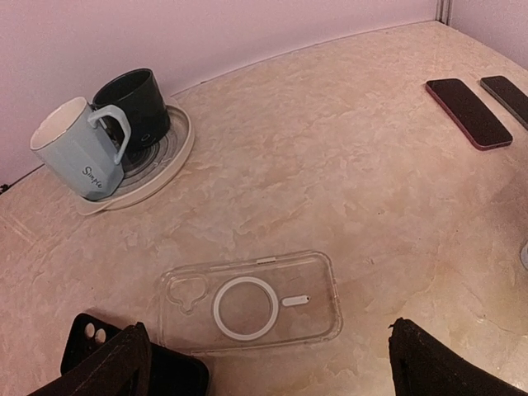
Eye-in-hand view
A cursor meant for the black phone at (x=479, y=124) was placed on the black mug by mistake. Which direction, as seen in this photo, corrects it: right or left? Right
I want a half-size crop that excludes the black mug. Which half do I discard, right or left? Left
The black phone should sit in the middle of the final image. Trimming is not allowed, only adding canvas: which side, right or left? Right
